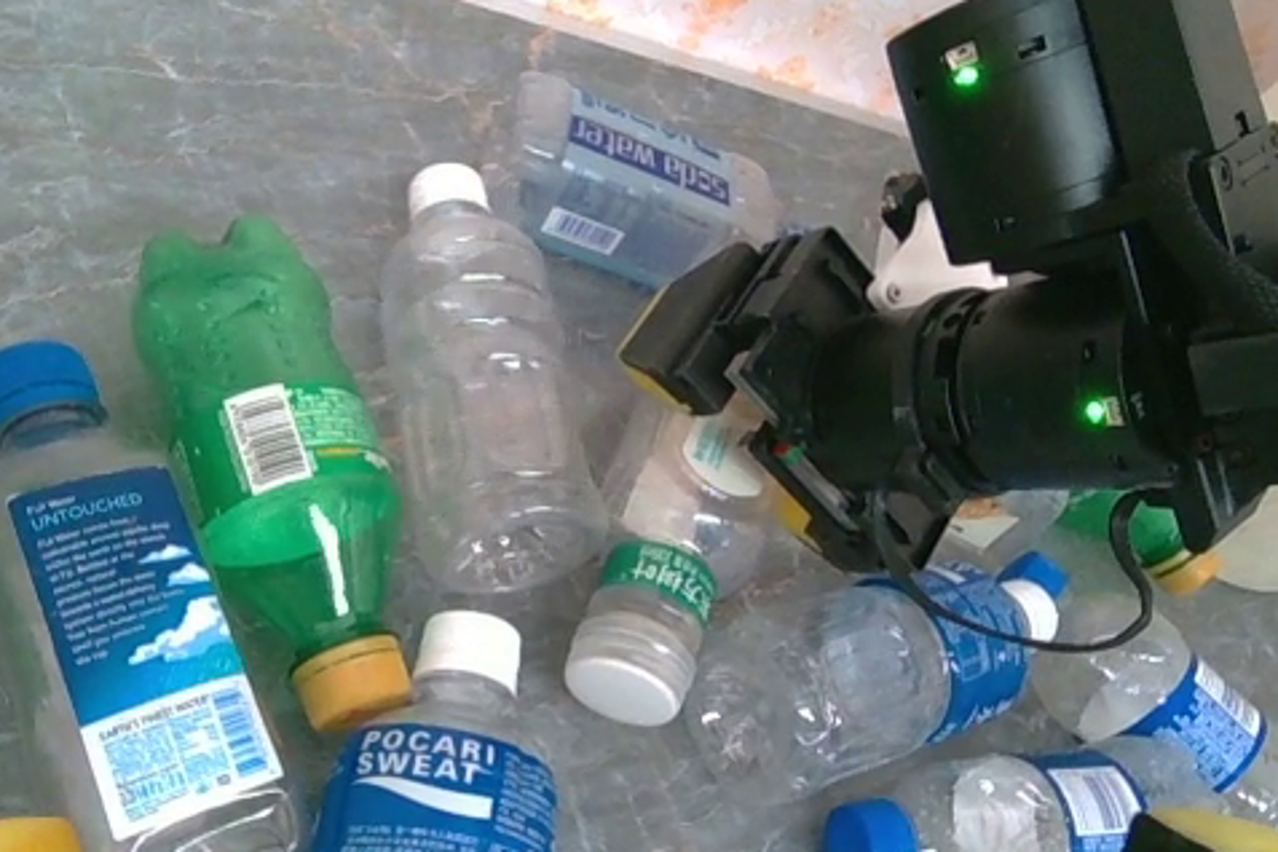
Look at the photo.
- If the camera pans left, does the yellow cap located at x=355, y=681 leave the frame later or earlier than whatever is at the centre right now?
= later
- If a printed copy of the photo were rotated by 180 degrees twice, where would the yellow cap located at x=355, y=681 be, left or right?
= left
